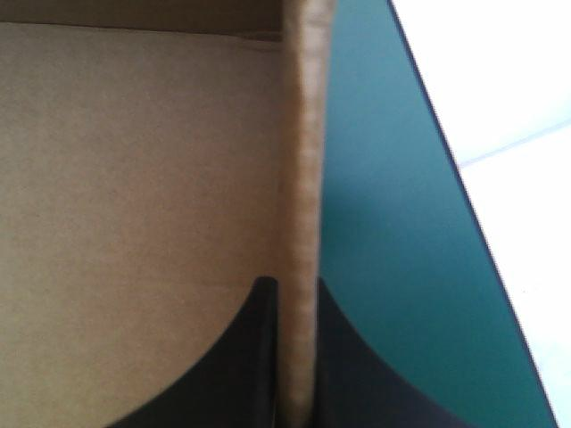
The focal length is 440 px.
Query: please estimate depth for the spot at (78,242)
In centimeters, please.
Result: 18.0
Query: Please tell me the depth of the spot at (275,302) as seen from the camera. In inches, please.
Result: 4.0
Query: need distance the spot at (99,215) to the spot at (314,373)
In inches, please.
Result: 5.2
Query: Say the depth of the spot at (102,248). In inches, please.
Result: 7.1
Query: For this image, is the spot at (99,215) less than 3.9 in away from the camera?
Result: Nope
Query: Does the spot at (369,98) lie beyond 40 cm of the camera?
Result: Nope
